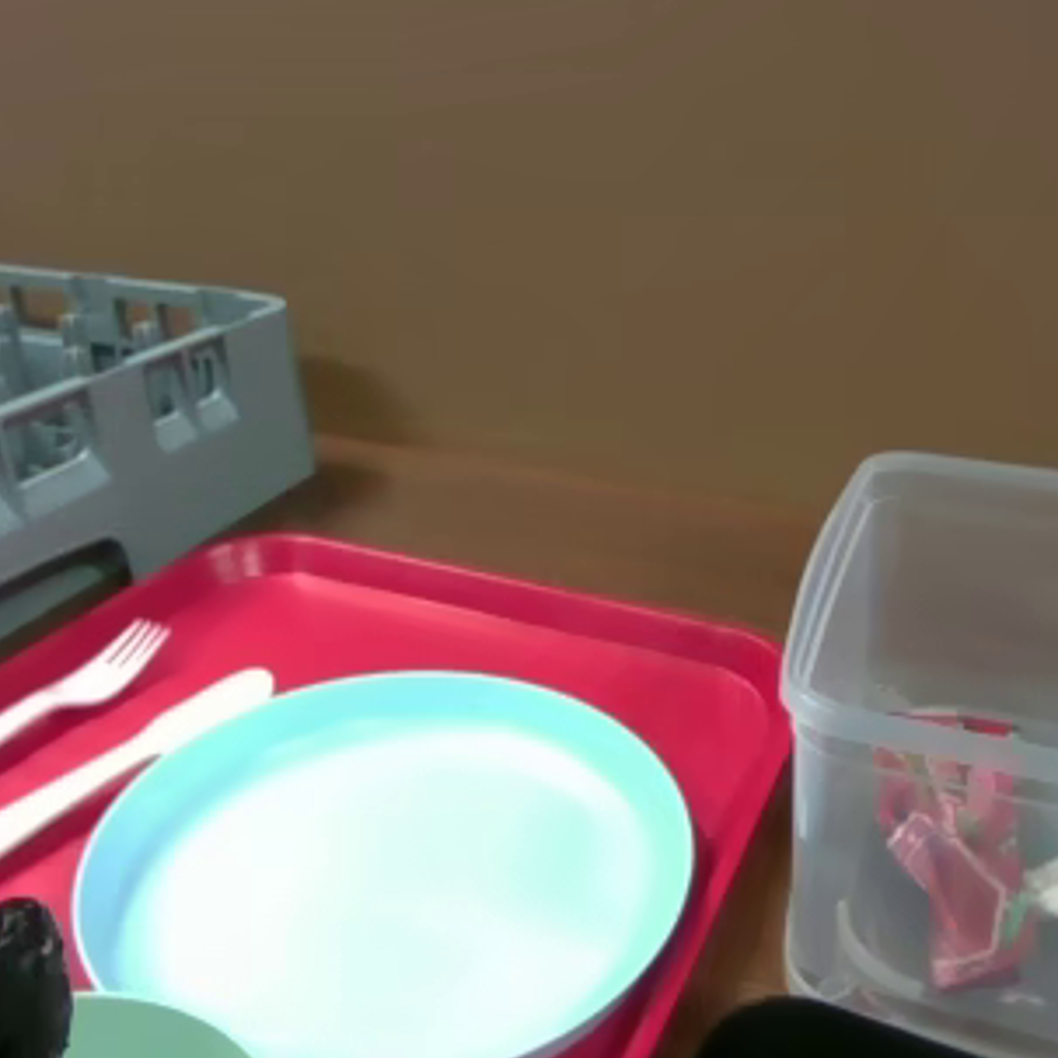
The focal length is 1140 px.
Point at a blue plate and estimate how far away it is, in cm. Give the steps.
Pixel: (385, 878)
Edges: (75, 892), (686, 892)
Apparent size = 686 - 75 = 611 px
Physical size: about 17.8 cm
Distance from the camera = focal length * physical size / apparent size = 1140 * 17.8 / 611 = 33.2 cm
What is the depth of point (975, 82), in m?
0.52
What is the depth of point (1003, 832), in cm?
27.1
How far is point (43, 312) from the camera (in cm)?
71.8
